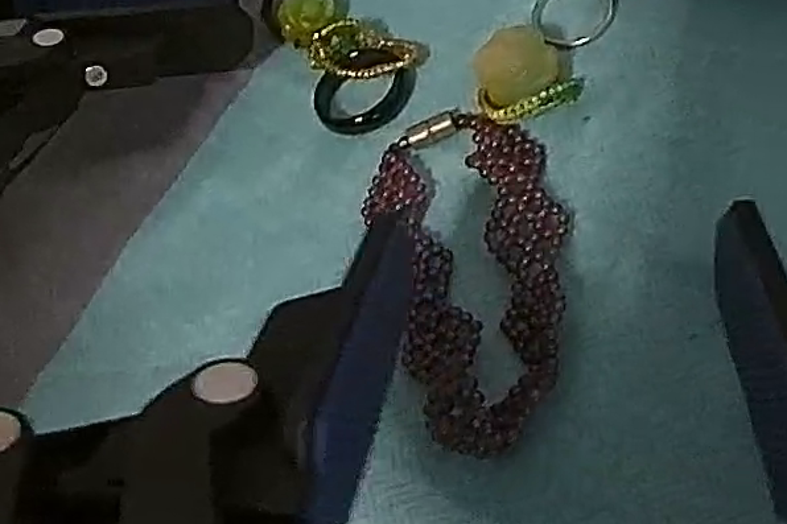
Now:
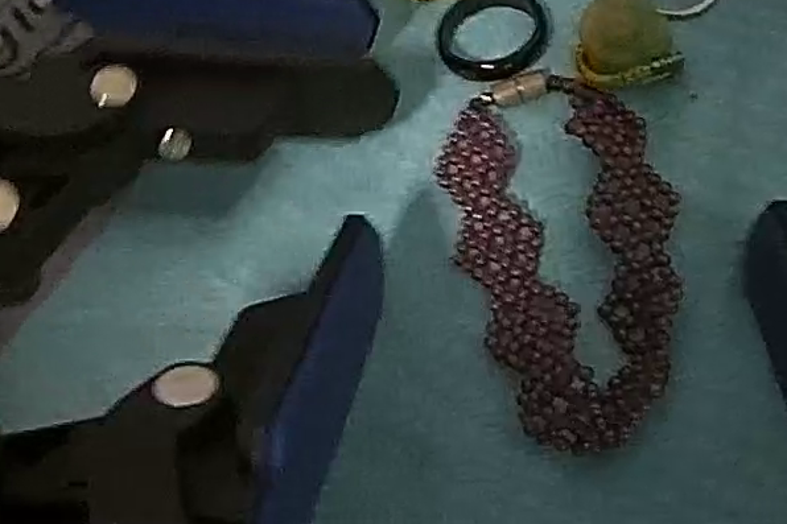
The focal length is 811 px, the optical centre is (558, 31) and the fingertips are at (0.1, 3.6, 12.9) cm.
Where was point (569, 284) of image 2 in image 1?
[474, 303]
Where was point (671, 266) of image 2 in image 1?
[559, 281]
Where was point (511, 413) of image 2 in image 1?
[421, 424]
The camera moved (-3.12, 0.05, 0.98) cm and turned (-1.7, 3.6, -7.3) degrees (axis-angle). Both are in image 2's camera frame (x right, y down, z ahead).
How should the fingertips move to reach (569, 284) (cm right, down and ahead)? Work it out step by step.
In image 1: (474, 303)
Lens distortion: small
With the camera's turn undone = (474, 303) rotated by (1.7, -3.6, 7.3) degrees = (391, 263)
Parallax in x = 391 − 569 = -178 px
Pixels from centre = 391 − 558 = -167 px
Depth = (focal length × move right − pixels from centre × move ahead) ÷ parallax = (811 × (-3.12) − (-167) × 0.98) ÷ (-178) = (-2530.32 − (-163.66)) ÷ (-178) = -2366.66 ÷ (-178) = 13.3 cm
Right of the camera ≈ 0.2 cm
Down from the camera ≈ 4.3 cm
Offset = (right, down, depth) − fingertips = (0.2, 4.3, 13.3) − (0.1, 3.6, 12.9) = (0.1, 0.7, 0.4) cm
Would closing now pinch that exact spot? yes
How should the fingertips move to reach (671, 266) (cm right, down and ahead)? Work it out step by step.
In image 1: (559, 281)
Lens distortion: small
With the camera's turn undone = (559, 281) rotated by (1.7, -3.6, 7.3) degrees = (478, 251)
Parallax in x = 478 − 671 = -193 px
Pixels from centre = 478 − 558 = -80 px
Depth = (focal length × move right − pixels from centre × move ahead) ÷ parallax = (811 × (-3.12) − (-80) × 0.98) ÷ (-193) = (-2530.32 − (-78.4)) ÷ (-193) = -2451.92 ÷ (-193) = 12.7 cm
Right of the camera = (x − centre x) × depth ÷ focal length = (671 − 558) × 12.7 ÷ 811 = 1.8 cm
Down from the camera = (y − centre y) × depth ÷ focal length = (266 − 31) × 12.7 ÷ 811 = 3.7 cm
Offset = (right, down, depth) − fingertips = (1.8, 3.7, 12.7) − (0.1, 3.6, 12.9) = (1.7, 0.1, -0.2) cm
Would closing now pinch that exact spot? yes
